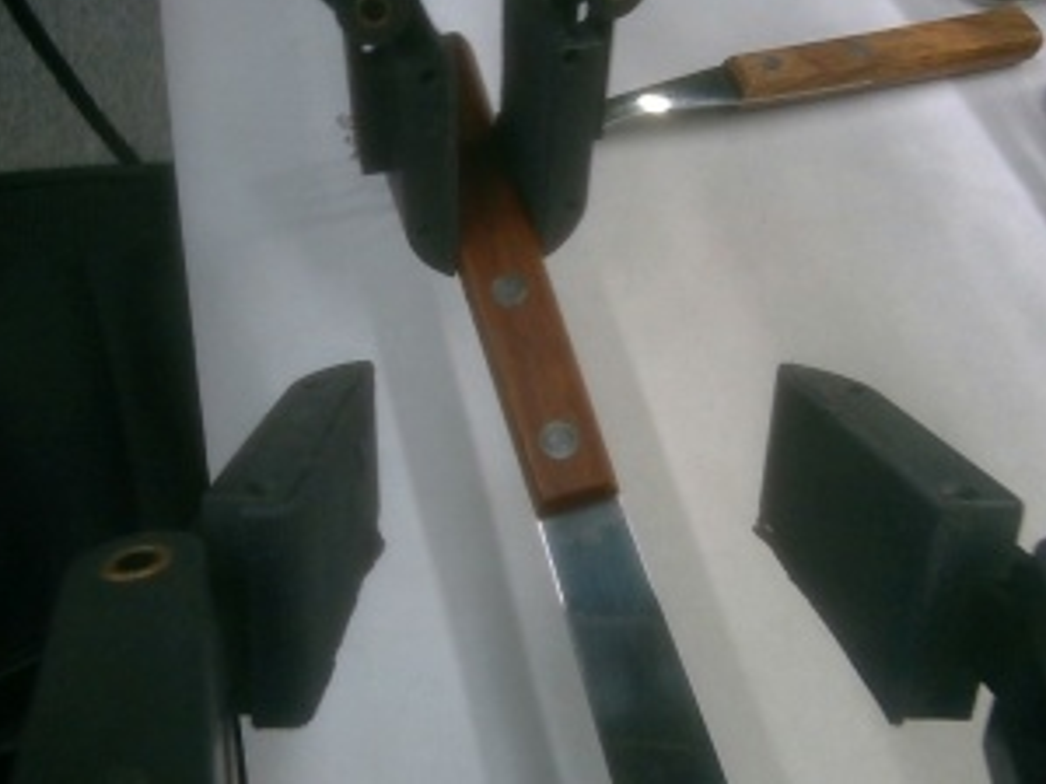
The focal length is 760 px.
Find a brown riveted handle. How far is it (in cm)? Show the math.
Pixel: (502, 264)
Endpoints: (467, 289), (543, 264)
Size in pixels = √((543 − 467)² + (289 − 264)²) = 80 px
Actual size ≈ 1.4 cm
Distance = focal length × actual size ÷ size in pixels = 760 × 1.4 ÷ 80 = 13.3 cm
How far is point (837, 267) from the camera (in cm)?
19.1
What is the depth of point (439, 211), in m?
0.124
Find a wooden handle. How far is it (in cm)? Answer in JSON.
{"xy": [981, 40], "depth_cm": 21.3}
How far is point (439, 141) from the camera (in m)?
0.115
